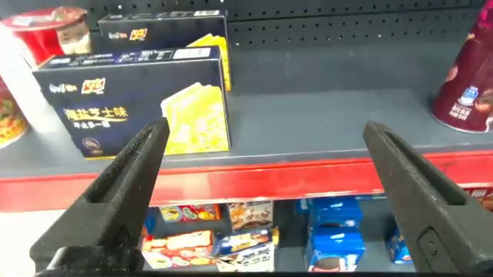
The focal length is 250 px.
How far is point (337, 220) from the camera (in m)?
0.524
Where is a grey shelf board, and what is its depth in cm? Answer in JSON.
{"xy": [306, 96], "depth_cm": 36.5}
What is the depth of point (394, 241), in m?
0.561
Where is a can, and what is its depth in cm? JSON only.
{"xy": [50, 30], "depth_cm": 32.2}
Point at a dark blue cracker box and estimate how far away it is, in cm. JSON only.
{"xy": [112, 91], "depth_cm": 23.3}
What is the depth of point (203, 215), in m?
0.645
